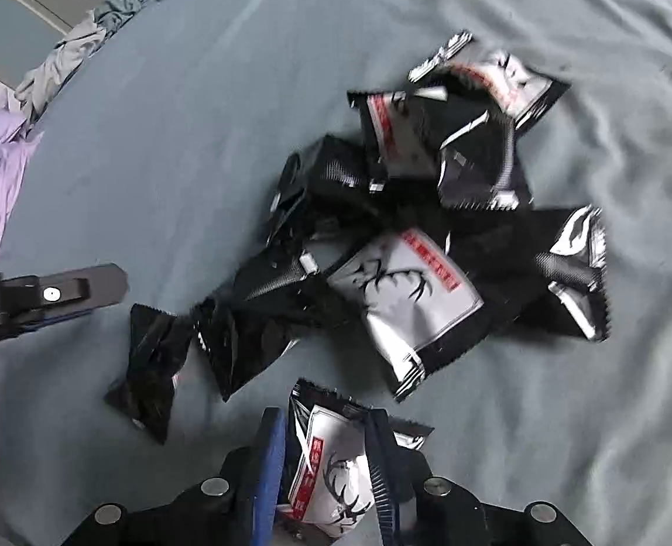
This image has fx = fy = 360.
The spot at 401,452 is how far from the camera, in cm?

~9.0 centimetres

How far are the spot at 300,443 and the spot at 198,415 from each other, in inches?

~3.2 inches

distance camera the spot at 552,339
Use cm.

~12.3 centimetres

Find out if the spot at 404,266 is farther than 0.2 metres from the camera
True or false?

false

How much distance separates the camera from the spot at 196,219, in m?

~0.218 metres

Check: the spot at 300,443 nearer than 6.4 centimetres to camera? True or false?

false

